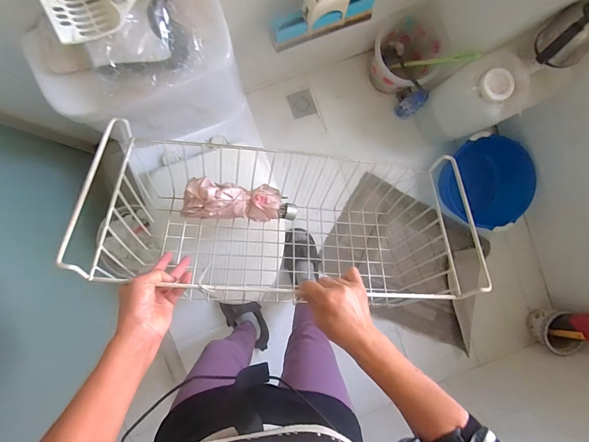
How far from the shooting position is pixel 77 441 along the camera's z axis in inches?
13.36

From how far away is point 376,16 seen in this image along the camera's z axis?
1.229 meters

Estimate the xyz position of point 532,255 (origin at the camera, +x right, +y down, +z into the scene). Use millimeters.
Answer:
(1026, 148, 1393)

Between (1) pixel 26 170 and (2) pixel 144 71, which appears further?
(1) pixel 26 170

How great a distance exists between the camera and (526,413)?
3.672 feet

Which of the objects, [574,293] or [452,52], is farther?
[574,293]

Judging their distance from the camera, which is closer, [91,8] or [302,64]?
[91,8]

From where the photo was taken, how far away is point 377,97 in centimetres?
132.9

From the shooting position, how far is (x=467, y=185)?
1.306 meters

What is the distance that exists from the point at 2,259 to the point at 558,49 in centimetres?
143.0

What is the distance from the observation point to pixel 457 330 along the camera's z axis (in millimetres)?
1357

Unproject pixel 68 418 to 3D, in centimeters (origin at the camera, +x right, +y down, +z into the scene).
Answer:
(-24.6, 21.5, 35.2)

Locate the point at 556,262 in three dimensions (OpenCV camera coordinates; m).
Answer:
(1.162, 0.185, 1.429)

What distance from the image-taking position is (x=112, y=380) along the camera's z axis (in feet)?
1.251

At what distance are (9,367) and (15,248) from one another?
0.226 metres

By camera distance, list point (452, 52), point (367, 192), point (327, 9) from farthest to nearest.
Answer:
point (367, 192) > point (452, 52) > point (327, 9)

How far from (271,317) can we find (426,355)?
0.668 m

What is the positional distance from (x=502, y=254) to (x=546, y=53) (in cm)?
84.6

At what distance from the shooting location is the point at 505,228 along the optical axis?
4.220ft

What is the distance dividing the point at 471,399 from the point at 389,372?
47.60 inches

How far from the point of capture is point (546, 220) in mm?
1471

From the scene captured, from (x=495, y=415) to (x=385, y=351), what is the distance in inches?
43.92

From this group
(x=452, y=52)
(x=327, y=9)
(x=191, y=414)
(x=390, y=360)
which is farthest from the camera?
(x=452, y=52)
